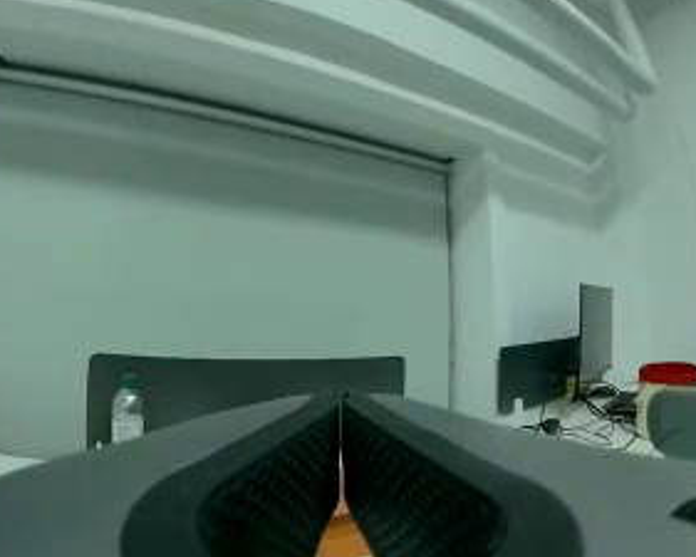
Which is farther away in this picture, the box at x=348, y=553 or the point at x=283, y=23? point at x=283, y=23
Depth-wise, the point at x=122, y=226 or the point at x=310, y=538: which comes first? point at x=310, y=538
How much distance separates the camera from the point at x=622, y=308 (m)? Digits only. 1.87
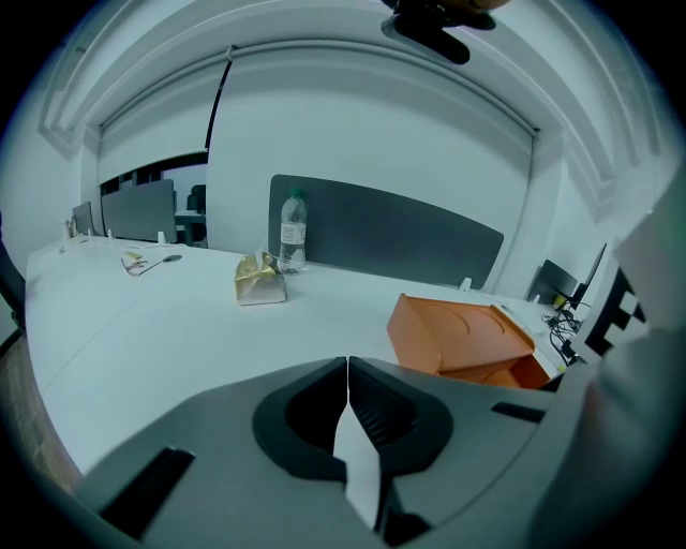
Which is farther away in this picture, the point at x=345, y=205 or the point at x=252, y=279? point at x=345, y=205
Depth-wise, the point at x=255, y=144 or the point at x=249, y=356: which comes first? point at x=249, y=356
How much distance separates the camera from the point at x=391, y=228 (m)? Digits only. 0.46
